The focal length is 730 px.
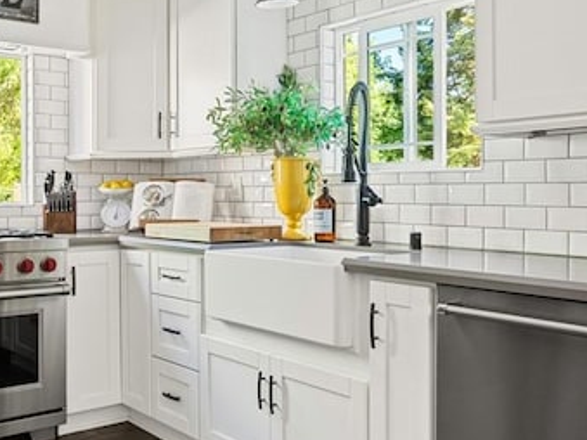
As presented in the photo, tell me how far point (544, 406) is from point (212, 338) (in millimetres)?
1414

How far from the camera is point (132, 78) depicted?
377cm

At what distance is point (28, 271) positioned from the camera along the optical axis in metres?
3.18

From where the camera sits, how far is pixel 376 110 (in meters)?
3.34

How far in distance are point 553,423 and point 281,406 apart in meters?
1.01

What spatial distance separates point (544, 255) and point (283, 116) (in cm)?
118

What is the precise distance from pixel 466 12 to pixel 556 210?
905 mm

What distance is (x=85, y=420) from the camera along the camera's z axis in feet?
11.3

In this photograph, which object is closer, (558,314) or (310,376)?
(558,314)

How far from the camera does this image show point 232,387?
281 cm

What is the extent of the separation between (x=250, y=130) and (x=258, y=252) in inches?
22.1

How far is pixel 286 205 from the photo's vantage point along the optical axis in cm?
317

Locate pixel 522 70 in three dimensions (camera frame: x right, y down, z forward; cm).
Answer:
(69, -46, 224)

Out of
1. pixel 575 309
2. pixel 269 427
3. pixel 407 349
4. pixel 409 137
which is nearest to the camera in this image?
pixel 575 309

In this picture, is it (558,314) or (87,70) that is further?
(87,70)

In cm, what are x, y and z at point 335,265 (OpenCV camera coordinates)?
(13, 14, 233)

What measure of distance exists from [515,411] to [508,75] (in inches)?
39.4

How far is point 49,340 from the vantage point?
326cm

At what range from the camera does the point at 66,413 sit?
3325mm

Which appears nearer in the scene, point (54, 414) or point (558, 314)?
point (558, 314)

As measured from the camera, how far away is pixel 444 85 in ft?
10.0

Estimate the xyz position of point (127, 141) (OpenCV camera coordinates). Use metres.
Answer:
(-0.88, -0.42, 3.78)

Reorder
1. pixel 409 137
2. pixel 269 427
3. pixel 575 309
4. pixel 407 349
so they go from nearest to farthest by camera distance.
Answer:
pixel 575 309
pixel 407 349
pixel 269 427
pixel 409 137
